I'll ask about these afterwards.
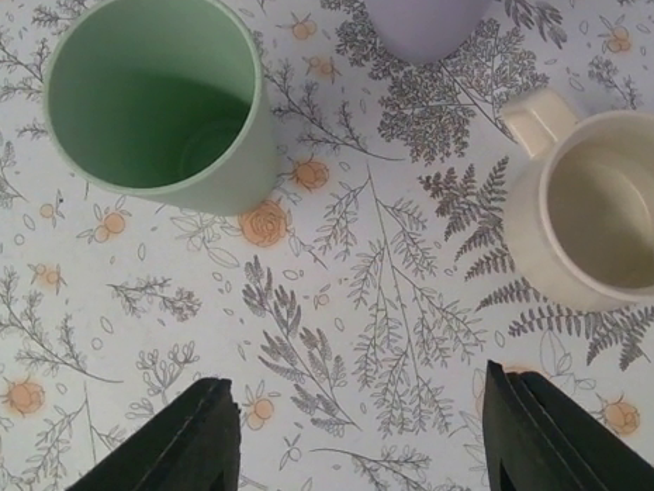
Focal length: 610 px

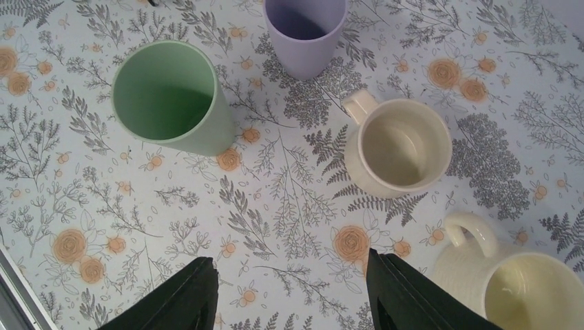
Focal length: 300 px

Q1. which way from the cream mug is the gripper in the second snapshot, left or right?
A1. left

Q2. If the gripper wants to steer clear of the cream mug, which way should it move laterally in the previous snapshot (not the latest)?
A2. left

